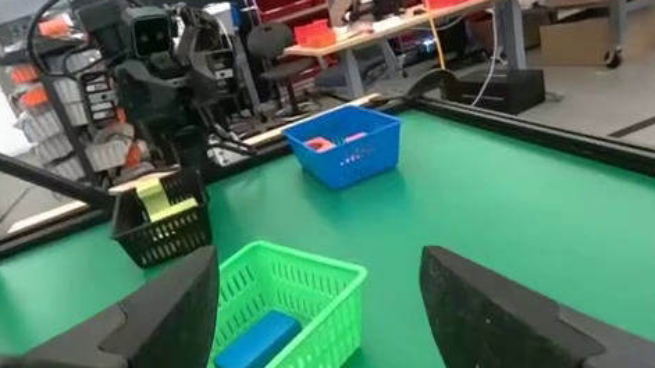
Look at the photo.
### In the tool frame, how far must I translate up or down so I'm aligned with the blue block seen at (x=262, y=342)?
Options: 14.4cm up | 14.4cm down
14.4cm down

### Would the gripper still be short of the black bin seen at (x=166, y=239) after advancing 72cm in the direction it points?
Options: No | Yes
No

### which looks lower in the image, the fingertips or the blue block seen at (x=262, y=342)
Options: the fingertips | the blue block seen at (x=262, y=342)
the blue block seen at (x=262, y=342)

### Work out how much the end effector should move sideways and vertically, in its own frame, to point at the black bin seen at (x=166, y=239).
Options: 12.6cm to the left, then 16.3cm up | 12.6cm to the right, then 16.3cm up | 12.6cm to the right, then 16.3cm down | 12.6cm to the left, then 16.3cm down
12.6cm to the left, then 16.3cm down

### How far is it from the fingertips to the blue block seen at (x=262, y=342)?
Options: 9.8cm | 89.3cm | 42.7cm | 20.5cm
20.5cm

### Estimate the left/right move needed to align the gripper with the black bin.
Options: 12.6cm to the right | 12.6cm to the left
12.6cm to the left

